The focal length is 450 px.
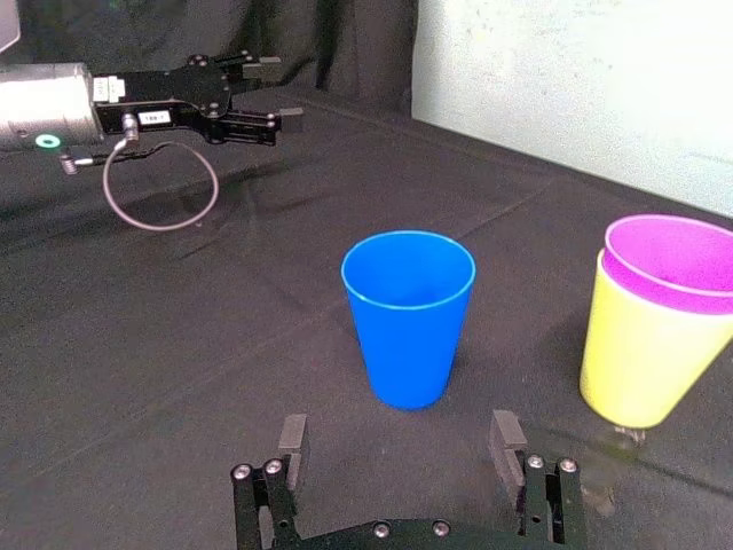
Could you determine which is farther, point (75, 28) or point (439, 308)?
point (75, 28)

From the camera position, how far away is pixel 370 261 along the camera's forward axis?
241 millimetres

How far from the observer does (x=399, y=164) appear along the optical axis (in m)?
0.521

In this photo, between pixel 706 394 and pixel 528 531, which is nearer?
pixel 528 531

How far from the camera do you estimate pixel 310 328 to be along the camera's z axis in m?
0.306

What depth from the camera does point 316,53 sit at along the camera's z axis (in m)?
0.819

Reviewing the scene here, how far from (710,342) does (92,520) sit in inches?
11.19

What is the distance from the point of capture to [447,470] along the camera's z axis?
219 millimetres

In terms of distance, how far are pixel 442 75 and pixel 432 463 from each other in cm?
86.9

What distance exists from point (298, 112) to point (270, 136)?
2.9cm

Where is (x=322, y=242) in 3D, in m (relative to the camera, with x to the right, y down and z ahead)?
(-0.042, -0.035, 0.392)

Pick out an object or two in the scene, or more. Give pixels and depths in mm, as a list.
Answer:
- yellow-green cup [636, 356]: 200 mm
- blue cup [409, 322]: 198 mm

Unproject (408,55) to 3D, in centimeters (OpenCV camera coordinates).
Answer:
(6.8, -41.1, 81.4)

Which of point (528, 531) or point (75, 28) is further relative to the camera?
point (75, 28)

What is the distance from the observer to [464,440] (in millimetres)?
232

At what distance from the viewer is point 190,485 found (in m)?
0.219

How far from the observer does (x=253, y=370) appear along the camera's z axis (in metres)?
0.277

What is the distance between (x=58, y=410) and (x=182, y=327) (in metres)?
0.085
